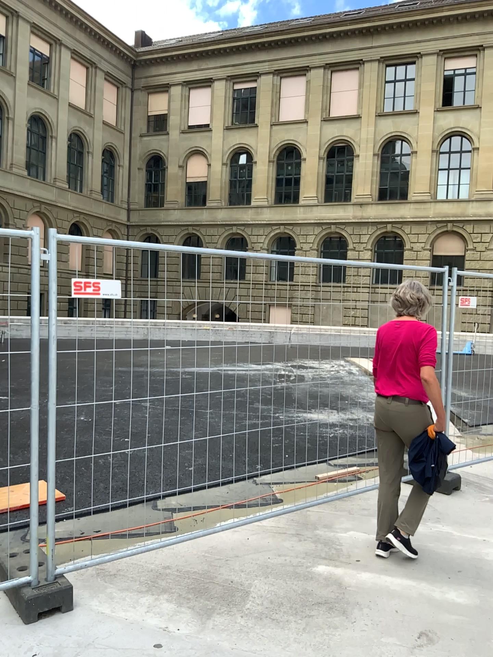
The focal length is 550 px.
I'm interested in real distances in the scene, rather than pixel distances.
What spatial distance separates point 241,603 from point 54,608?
3.19 ft

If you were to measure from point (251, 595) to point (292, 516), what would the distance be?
117 cm

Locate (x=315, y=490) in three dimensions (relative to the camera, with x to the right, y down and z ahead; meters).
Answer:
(0.58, 1.40, 4.70)

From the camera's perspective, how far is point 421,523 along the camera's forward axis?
4.06 metres

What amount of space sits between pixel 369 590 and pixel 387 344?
4.71ft

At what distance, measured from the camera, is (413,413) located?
134 inches

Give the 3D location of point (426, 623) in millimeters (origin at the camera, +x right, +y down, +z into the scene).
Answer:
(906, 1508, 2783)

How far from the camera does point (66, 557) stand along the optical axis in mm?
3406

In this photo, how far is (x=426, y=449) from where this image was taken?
3.46 m

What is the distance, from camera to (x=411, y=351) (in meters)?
3.42

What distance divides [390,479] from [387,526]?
309 millimetres

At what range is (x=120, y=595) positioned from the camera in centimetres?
299

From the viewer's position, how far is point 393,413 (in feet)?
11.1

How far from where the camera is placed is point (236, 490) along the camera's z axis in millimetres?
4617

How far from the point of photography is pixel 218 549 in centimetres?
357

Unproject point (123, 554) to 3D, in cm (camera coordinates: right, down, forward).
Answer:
(-78, 144, 346)
